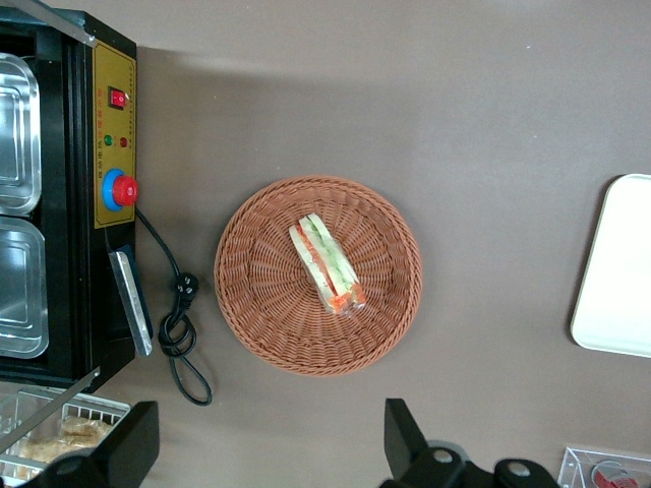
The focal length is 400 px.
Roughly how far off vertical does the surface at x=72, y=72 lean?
64°
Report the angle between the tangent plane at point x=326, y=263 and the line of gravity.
40°
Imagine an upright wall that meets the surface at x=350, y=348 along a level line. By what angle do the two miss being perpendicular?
53°
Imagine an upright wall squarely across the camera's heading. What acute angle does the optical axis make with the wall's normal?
79°
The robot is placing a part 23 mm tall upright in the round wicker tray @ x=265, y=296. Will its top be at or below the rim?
Yes
